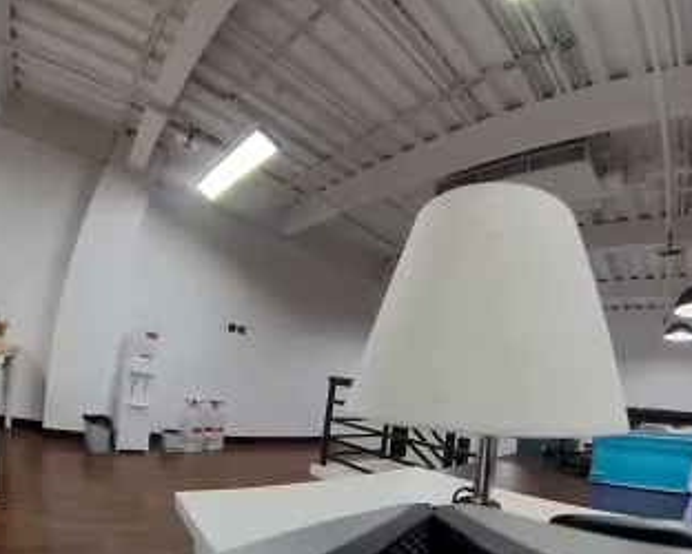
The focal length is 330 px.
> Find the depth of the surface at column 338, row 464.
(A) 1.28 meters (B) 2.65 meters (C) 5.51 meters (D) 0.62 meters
B
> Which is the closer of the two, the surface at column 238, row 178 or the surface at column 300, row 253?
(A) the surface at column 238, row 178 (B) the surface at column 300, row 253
A
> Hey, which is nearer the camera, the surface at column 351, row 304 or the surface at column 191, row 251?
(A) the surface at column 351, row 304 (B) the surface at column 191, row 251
B
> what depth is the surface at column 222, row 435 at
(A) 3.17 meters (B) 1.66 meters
A
